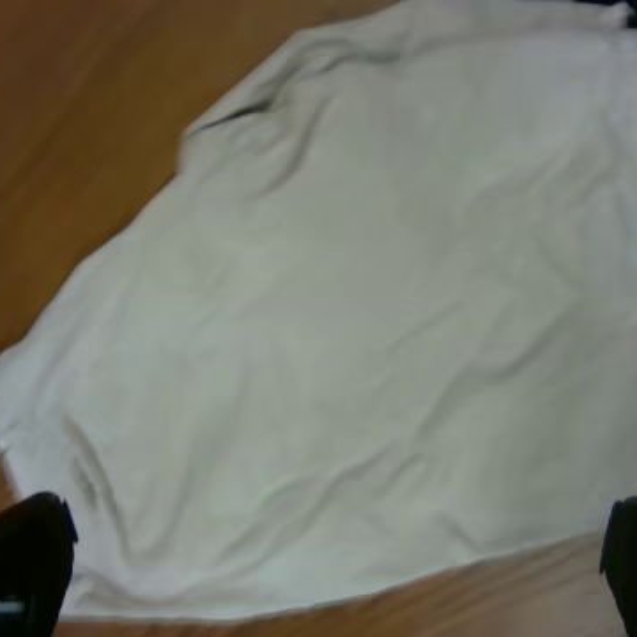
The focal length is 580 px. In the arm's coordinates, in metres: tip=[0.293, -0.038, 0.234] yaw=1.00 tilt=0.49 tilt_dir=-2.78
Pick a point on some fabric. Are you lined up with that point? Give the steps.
Fabric: at (400, 345)
Going straight down, the gripper lands at: (516, 321)
Error right in the picture ≈ -0.067 m
Error up in the picture ≈ -0.019 m
Picture right, in the arm's axes = (cos(yaw), sin(yaw)) = (cos(1.00), sin(1.00)) = (0.540, 0.841)
Picture up, in the arm's axes = (-sin(yaw), cos(yaw)) = (-0.841, 0.540)
Move = error right · picture right + error up · picture up = -0.067 · (0.540, 0.841) + (-0.019) · (-0.841, 0.540) = (-0.020, -0.067) m
New position = tip + move = (0.293, -0.038) + (-0.020, -0.067) = (0.273, -0.105) m
Distance to move = √((-0.020)² + (-0.067)²) = 0.070 m
Lined up (within 0.02 m)? 0.070 ≥ 0.02, so no
